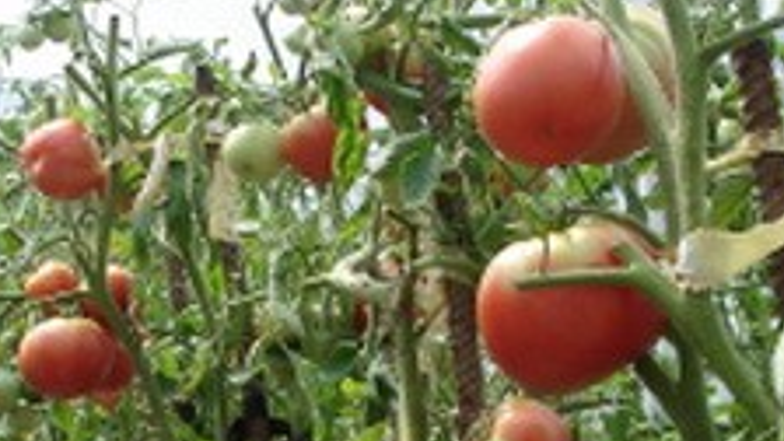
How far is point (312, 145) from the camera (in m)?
2.127
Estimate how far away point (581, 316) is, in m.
1.409
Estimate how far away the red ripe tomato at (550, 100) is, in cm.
138.0
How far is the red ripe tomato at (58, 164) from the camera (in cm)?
250.2
